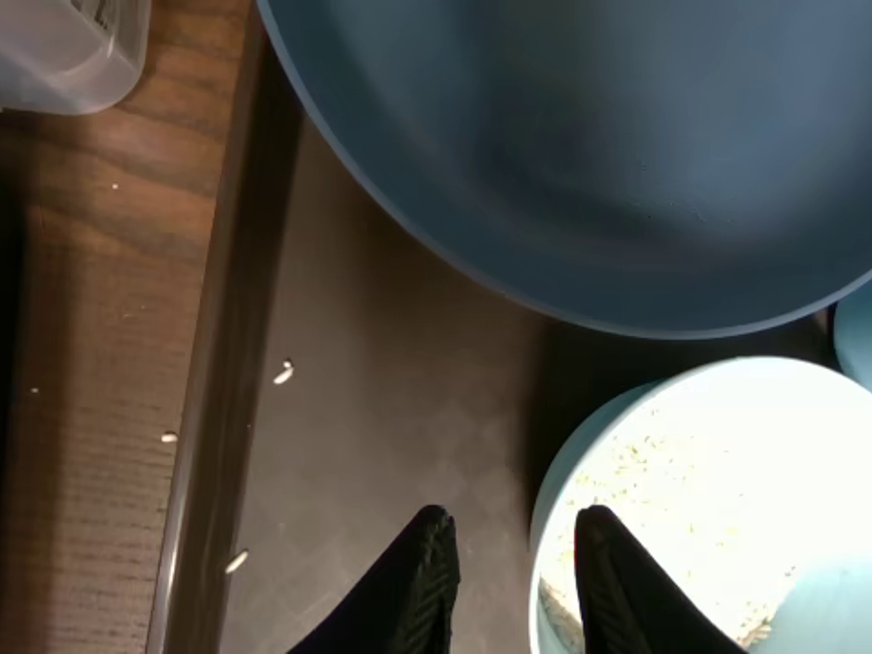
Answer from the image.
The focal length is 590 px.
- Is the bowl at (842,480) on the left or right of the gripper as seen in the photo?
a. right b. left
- a
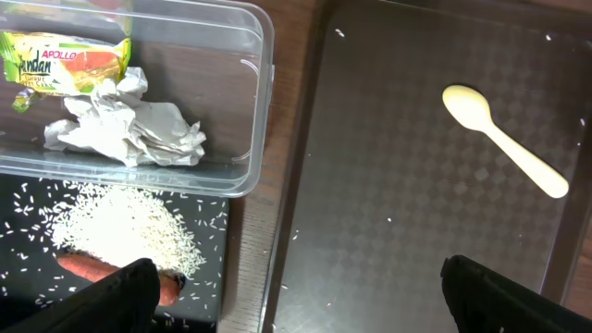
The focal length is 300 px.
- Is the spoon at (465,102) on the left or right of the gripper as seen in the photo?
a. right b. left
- a
